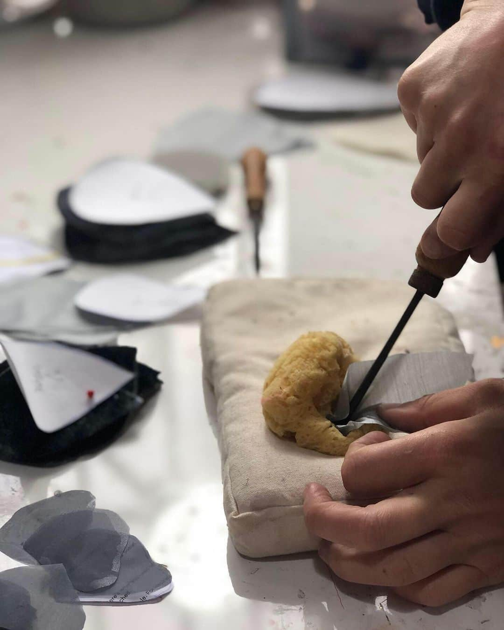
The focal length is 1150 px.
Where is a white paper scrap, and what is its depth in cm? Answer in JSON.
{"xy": [135, 194], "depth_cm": 61.7}
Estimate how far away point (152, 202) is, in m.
0.611
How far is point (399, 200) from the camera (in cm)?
63.9
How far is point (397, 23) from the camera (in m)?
0.746
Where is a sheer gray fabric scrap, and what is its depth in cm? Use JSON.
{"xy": [82, 547], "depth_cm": 42.0}
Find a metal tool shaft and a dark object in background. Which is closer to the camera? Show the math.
Metal tool shaft: at (382, 356), depth ≈ 44.6 cm
Dark object in background: at (138, 237), depth ≈ 58.8 cm
Compare the depths: 44.6 < 58.8
Answer: metal tool shaft
